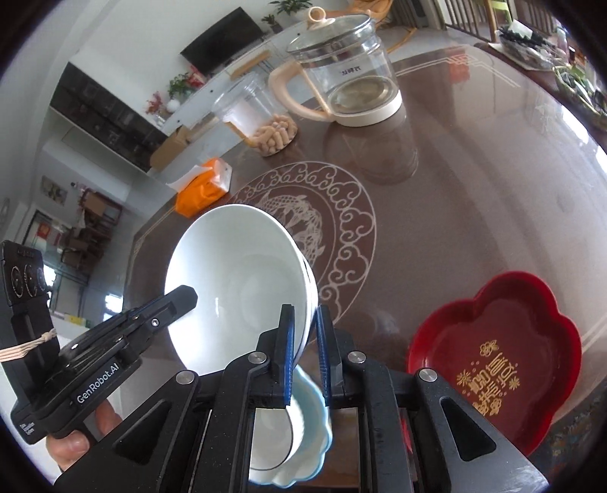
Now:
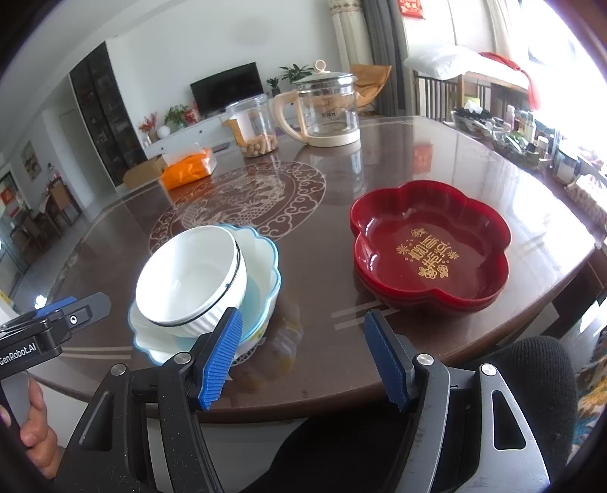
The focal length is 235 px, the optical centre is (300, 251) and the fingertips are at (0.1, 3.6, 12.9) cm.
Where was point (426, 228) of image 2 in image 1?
[499, 341]
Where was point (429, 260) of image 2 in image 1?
[487, 393]
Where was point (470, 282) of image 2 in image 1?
[516, 421]
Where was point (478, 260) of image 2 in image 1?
[536, 392]
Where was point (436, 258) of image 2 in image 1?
[495, 389]
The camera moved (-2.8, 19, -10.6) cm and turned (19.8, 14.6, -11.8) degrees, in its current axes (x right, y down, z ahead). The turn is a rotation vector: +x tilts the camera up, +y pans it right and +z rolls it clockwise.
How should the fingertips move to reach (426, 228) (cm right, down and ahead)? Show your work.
In image 1: (499, 341)
Lens distortion: too large to triangulate
Depth ≈ 24.7 cm
Right of the camera ≈ 15.0 cm
Down from the camera ≈ -2.7 cm
From the fingertips = (right, down, depth) - fingertips = (15.0, -2.7, 24.7) - (0.1, 3.6, 12.9) = (14.9, -6.3, 11.8) cm
Between the fingers? no
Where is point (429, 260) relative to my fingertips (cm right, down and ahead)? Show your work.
In image 1: (487, 393)
Lens distortion: too large to triangulate
Depth ≈ 21.4 cm
Right of the camera ≈ 13.3 cm
Down from the camera ≈ 0.9 cm
From the fingertips = (right, down, depth) - fingertips = (13.3, 0.9, 21.4) - (0.1, 3.6, 12.9) = (13.2, -2.7, 8.5) cm
Between the fingers? no
